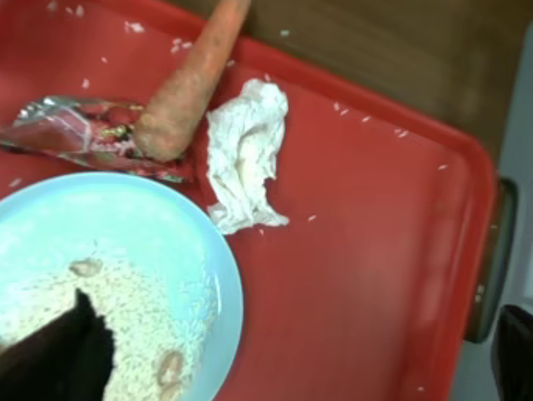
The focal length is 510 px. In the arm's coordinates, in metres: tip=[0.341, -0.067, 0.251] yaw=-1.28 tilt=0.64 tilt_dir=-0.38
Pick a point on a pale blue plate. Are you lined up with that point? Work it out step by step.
Pale blue plate: at (88, 206)
Spot straight below the gripper: (135, 214)
Error right in the picture ≈ -0.027 m
Error up in the picture ≈ 0.006 m
Picture right, in the arm's axes = (cos(yaw), sin(yaw)) = (cos(-1.28), sin(-1.28)) = (0.287, -0.958)
Picture up, in the arm's axes = (-sin(yaw), cos(yaw)) = (0.958, 0.287)
Move = error right · picture right + error up · picture up = -0.027 · (0.287, -0.958) + 0.006 · (0.958, 0.287) = (-0.002, 0.028) m
Goal = tip + move = (0.341, -0.067) + (-0.002, 0.028) = (0.339, -0.039) m
Length of the move = √((-0.002)² + 0.028²) = 0.028 m
Lined up (within 0.02 m)? 0.028 ≥ 0.02, so no
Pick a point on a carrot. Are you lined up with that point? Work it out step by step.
Carrot: at (178, 105)
Spot straight below the gripper: (135, 214)
Error right in the picture ≈ 0.021 m
Error up in the picture ≈ 0.069 m
Picture right, in the arm's axes = (cos(yaw), sin(yaw)) = (cos(-1.28), sin(-1.28)) = (0.287, -0.958)
Picture up, in the arm's axes = (-sin(yaw), cos(yaw)) = (0.958, 0.287)
Move = error right · picture right + error up · picture up = 0.021 · (0.287, -0.958) + 0.069 · (0.958, 0.287) = (0.072, 0.000) m
Goal = tip + move = (0.341, -0.067) + (0.072, 0.000) = (0.413, -0.067) m
Length of the move = √(0.072² + 0.000²) = 0.072 m
Lined up (within 0.02 m)? 0.072 ≥ 0.02, so no
